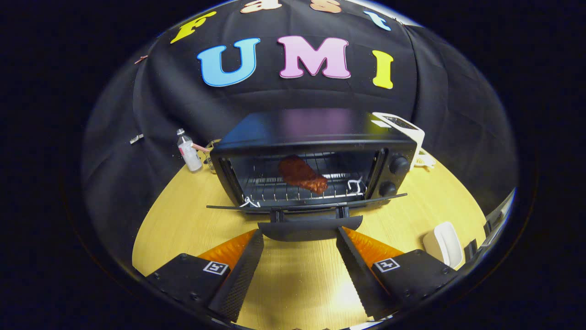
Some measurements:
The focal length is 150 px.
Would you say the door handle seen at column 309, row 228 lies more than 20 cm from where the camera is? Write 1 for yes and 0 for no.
0

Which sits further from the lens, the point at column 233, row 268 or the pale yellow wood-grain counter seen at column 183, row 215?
The pale yellow wood-grain counter seen at column 183, row 215

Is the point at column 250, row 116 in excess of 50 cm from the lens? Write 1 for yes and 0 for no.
0

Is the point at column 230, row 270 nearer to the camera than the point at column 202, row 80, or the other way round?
The point at column 230, row 270

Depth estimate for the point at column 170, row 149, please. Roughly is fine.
62 cm

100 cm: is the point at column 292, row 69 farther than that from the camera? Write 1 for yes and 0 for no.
0

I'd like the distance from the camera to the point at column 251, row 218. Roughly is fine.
31 cm

